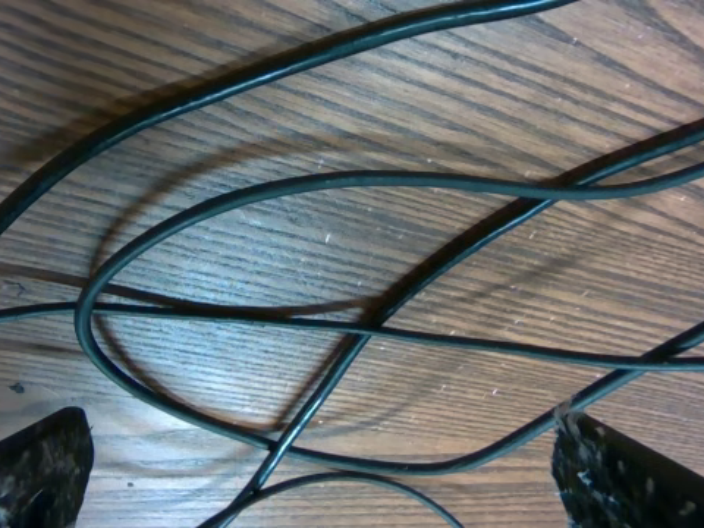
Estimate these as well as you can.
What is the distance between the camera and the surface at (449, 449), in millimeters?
204
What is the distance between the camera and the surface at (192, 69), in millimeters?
111
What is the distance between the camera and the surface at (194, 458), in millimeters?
182
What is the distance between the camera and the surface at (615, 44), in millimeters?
126
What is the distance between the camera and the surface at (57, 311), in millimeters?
136
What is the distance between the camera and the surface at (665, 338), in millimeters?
189
